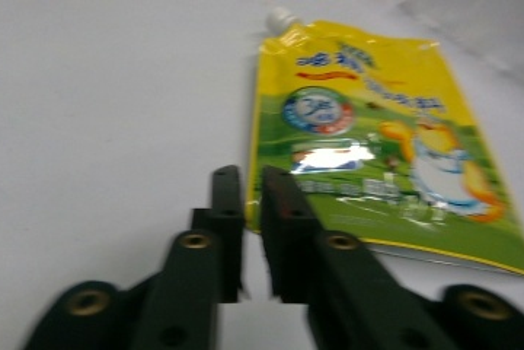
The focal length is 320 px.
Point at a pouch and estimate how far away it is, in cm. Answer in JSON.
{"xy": [376, 146], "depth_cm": 17.2}
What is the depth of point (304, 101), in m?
0.190
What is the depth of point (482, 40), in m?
0.282
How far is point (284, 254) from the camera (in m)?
0.077
